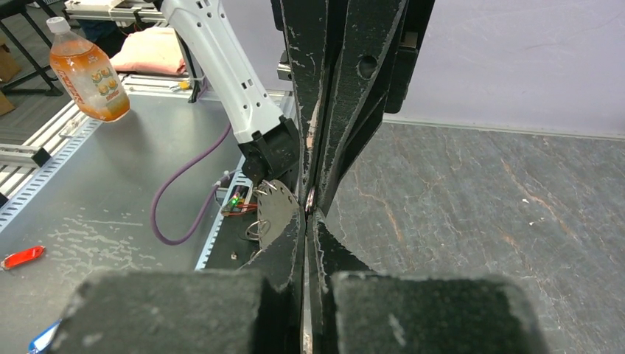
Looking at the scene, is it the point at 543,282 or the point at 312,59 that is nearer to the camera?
the point at 312,59

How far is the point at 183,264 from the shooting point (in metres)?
0.467

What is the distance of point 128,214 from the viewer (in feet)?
1.728

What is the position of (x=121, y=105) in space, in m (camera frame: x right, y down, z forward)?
(-0.407, -0.155, 0.679)

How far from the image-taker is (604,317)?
1.347 feet

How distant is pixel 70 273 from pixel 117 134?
0.313m

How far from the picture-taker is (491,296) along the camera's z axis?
3.2 centimetres

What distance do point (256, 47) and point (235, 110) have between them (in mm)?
341

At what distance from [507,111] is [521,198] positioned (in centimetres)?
26.5

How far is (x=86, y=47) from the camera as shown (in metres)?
0.595

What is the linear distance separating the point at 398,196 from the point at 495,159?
220mm

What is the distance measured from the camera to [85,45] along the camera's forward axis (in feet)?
1.954

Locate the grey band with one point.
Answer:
(278, 210)

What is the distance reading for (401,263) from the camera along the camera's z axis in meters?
0.466

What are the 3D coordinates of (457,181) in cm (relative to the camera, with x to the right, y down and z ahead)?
(26.3, 0.5, 57.0)

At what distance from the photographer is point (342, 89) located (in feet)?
0.445

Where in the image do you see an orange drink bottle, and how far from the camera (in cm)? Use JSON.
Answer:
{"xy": [85, 70], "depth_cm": 59.5}

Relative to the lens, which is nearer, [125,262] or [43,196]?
[125,262]

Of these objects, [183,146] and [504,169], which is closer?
[504,169]
